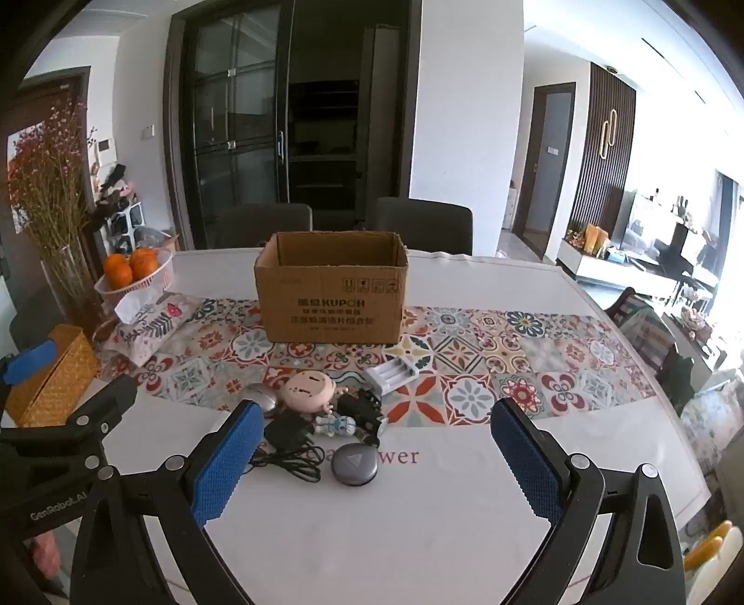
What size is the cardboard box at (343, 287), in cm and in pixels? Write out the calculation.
Actual size ≈ 22.3 cm
Edges: (257, 287), (404, 287)
Size in the image = 404 - 257 = 147 px
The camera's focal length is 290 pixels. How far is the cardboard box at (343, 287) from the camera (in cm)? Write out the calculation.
Depth = focal length * actual size / size in the image = 290 * 22.3 / 147 = 44.0 cm
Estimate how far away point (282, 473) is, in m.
0.298
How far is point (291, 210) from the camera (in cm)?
83.4
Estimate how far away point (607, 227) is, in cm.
217.5
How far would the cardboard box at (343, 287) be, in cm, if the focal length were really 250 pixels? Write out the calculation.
Depth = focal length * actual size / size in the image = 250 * 22.3 / 147 = 37.9 cm
